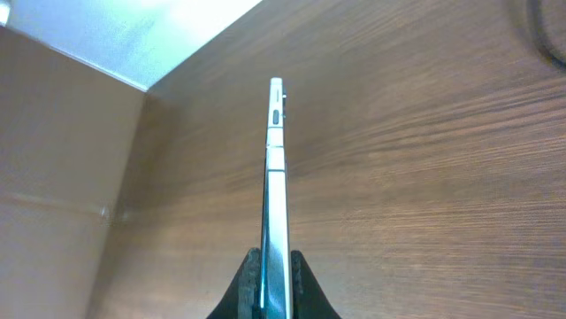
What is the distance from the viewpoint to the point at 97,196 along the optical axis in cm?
80.2

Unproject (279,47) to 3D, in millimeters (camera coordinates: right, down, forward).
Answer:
(-1, -202, 520)

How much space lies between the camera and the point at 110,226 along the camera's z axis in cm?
79.3

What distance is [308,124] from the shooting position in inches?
16.10

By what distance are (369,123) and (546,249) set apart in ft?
0.634

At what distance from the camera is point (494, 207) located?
0.234 m

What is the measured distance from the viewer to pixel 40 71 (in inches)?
30.52

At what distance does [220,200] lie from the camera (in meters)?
0.488

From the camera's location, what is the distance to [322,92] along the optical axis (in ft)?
1.348

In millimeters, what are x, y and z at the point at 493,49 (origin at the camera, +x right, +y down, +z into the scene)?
(206, -106, 274)

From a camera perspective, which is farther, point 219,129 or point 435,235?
point 219,129

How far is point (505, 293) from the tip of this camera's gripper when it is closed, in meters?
0.216

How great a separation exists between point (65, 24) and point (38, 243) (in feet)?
1.809

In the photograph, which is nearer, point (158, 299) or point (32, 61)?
point (158, 299)

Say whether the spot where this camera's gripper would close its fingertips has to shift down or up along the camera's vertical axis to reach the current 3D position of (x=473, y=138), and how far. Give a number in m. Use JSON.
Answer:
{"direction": "up", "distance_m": 0.053}

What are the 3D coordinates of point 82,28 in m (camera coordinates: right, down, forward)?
(-0.515, -0.339, 0.741)

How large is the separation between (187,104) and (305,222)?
494 millimetres

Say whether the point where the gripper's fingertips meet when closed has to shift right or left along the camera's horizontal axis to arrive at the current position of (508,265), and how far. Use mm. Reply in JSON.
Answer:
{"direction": "right", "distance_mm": 174}

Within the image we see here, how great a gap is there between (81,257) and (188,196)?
42.5 cm

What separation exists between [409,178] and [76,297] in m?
0.836

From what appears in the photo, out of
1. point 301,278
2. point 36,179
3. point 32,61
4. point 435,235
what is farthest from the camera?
point 32,61

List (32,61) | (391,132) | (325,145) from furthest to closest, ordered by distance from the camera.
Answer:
(32,61) → (325,145) → (391,132)

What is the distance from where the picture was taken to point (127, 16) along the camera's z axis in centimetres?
69.2

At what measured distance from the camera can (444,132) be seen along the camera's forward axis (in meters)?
0.280

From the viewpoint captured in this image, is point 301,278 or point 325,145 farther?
point 325,145

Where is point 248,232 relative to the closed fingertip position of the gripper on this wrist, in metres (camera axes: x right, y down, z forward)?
(-0.047, 0.072, 0.323)

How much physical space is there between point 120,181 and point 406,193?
0.828 metres
